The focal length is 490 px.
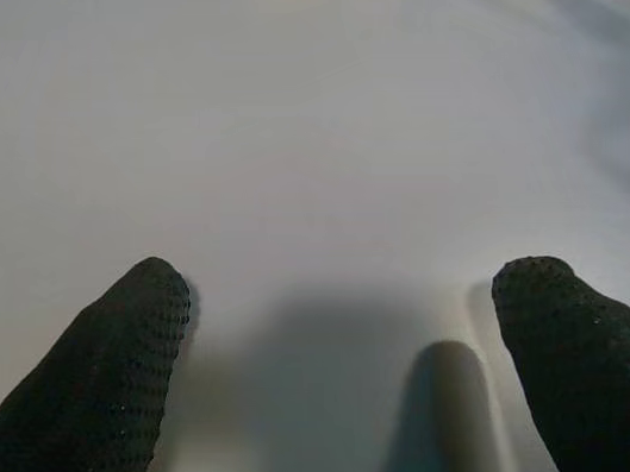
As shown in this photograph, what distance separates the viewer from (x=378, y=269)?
0.114 m

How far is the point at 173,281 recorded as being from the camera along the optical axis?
0.296 feet

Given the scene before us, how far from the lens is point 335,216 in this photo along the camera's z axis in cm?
12.2

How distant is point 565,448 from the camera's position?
0.240 feet

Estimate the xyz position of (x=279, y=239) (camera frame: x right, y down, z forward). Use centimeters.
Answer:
(-0.9, 0.1, 11.6)

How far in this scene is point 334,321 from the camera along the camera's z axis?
0.105 metres

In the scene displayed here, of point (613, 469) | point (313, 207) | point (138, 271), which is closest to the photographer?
point (613, 469)

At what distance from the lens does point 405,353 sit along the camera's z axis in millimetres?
102

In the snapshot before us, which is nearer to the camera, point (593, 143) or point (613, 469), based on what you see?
point (613, 469)

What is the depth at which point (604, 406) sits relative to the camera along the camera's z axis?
6.5cm

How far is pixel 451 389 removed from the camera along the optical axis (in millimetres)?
98

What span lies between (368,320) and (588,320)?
1.80 inches

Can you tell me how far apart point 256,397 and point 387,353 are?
2.9cm

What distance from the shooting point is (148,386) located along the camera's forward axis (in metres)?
0.075

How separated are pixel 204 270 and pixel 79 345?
0.044 meters

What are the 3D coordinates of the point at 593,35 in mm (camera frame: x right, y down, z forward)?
(110, -79, 193)

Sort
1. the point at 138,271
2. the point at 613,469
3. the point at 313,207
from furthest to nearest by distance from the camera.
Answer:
the point at 313,207
the point at 138,271
the point at 613,469

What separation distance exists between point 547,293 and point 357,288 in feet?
0.136

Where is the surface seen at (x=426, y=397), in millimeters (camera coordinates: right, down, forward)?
(23, 33, 96)

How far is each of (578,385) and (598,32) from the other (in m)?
0.178

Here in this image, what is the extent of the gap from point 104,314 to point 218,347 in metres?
0.031

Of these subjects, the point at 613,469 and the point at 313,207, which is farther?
the point at 313,207

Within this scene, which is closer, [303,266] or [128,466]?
[128,466]
